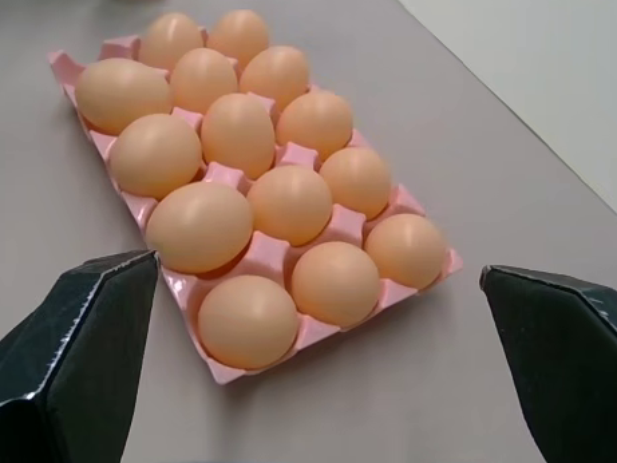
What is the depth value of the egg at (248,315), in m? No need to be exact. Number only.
0.21

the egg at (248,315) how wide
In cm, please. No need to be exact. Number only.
4

